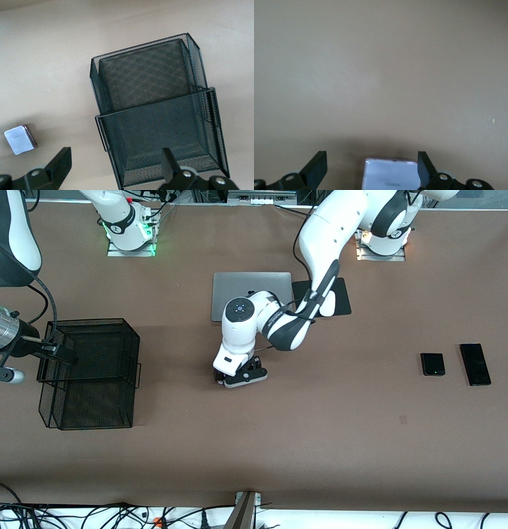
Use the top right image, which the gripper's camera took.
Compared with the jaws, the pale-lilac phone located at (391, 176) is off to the right.
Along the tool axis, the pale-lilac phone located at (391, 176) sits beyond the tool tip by 2.5 centimeters.
